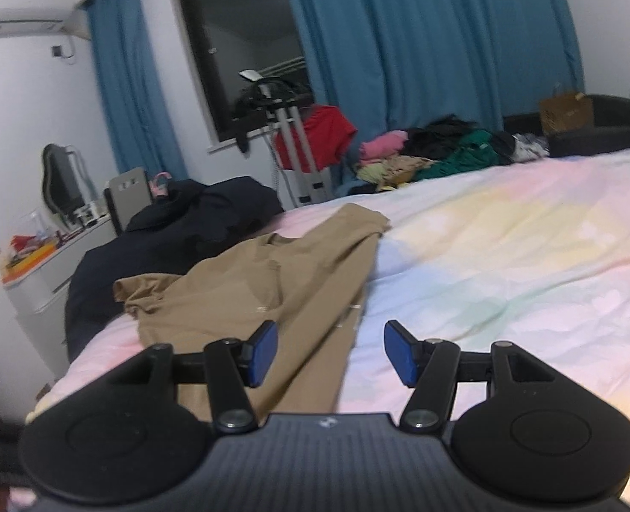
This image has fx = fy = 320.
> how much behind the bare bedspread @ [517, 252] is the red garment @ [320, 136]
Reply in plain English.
From the viewpoint, the red garment @ [320, 136] is farther than the bare bedspread @ [517, 252] by approximately 0.959 m.
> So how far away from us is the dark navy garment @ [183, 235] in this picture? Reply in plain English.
Relative to the camera, the dark navy garment @ [183, 235] sits at a depth of 0.599 m.
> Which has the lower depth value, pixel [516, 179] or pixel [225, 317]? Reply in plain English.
The nearer to the camera, of pixel [516, 179] and pixel [225, 317], is pixel [225, 317].
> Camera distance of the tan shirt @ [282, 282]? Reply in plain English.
The tan shirt @ [282, 282] appears at a camera distance of 0.469 m.
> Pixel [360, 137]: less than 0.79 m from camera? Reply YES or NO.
NO.
